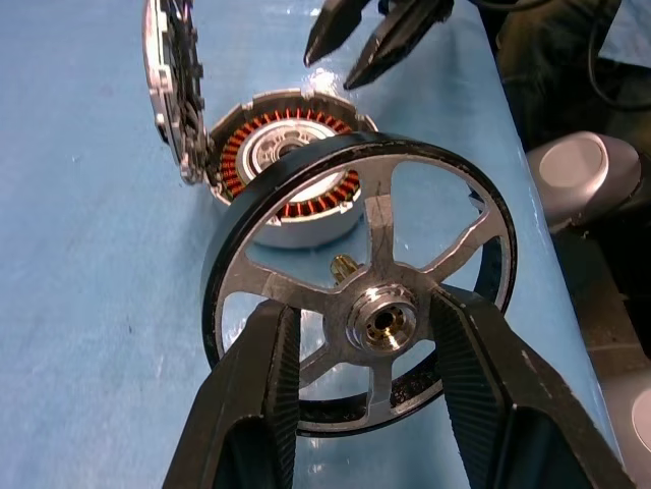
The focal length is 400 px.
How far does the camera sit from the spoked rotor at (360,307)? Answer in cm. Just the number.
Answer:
9.5
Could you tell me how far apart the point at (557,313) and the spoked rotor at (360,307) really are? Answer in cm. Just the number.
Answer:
13.9
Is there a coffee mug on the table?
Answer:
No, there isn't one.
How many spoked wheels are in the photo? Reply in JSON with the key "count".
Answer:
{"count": 1}
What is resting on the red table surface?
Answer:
The surface is blue, not red; motor parts are on it.
